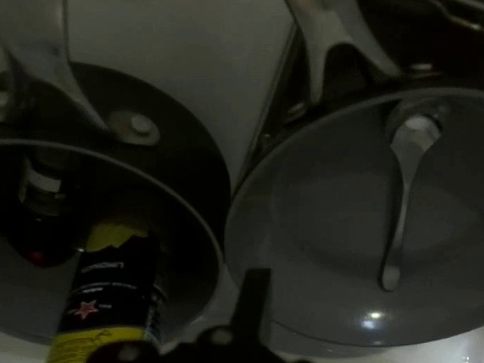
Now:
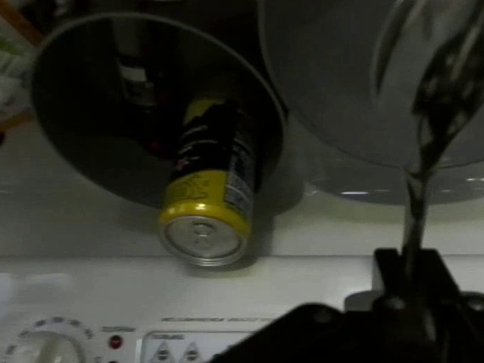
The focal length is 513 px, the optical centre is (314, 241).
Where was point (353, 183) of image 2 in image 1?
hidden
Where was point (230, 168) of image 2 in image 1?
[146, 325]
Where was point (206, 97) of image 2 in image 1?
[125, 223]
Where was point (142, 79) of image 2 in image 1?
[54, 189]
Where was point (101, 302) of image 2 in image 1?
out of view
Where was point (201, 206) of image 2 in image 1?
out of view
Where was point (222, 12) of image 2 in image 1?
[187, 161]
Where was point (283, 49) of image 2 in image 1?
[243, 215]
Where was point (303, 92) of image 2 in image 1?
[246, 255]
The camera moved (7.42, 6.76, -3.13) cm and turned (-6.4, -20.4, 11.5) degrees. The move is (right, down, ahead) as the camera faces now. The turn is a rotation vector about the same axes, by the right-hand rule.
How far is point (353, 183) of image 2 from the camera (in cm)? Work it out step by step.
Same point in image 1: hidden, so can't triangulate
Depth ≈ 45.0 cm
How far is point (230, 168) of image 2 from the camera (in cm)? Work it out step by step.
Same point in image 1: (146, 325)
Lens distortion: small
Corrected for the turn = (146, 325) rotated by (6.4, 20.4, -11.5) degrees = (347, 276)
Disparity in x = 347 − 230 = 117 px
Pixels from centre = 347 − 314 = 33 px
Depth = (focal length × move right − pixels from centre × move ahead) / disparity = (513 × 7.42 − 33 × (-3.13)) / 117 = (3806.46 − (-103.29)) / 117 = 3909.75 / 117 = 33.4 cm
